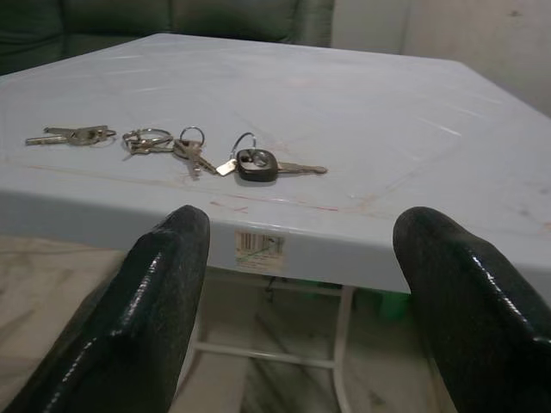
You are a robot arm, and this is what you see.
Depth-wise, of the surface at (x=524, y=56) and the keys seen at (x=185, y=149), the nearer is the keys seen at (x=185, y=149).
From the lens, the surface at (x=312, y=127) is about 15 in away.
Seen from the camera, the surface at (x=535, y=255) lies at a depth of 9 in.
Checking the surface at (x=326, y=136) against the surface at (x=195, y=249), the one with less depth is the surface at (x=195, y=249).
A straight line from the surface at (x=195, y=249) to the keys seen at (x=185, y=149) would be 9 in long.
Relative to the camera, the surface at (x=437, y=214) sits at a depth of 4 in.
